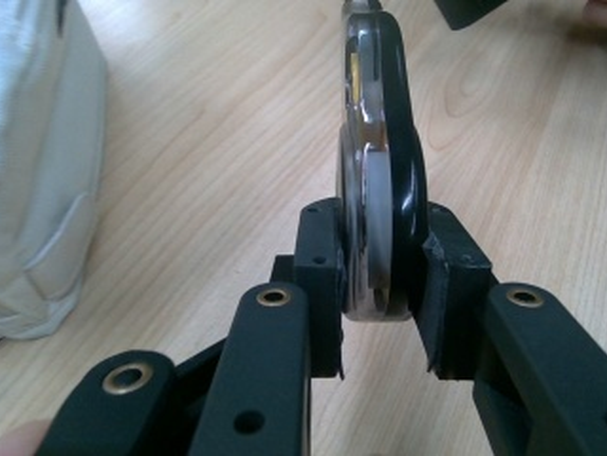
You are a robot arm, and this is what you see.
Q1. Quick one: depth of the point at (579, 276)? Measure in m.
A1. 0.158

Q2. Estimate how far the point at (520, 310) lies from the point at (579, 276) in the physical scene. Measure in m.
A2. 0.117

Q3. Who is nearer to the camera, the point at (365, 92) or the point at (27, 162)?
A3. point at (365, 92)

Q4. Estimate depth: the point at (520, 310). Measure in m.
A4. 0.067

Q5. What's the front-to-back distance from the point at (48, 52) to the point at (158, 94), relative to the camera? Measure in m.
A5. 0.120

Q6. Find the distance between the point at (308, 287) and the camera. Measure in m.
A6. 0.079

